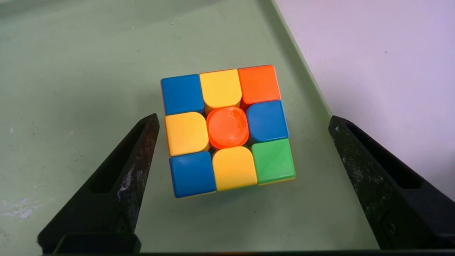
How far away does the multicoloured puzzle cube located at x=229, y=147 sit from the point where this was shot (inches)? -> 4.1 inches
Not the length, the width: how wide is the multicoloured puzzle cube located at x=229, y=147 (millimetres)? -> 55 millimetres
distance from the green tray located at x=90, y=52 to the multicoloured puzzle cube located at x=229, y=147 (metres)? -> 0.131 metres
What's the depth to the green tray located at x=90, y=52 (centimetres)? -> 16.3 centimetres
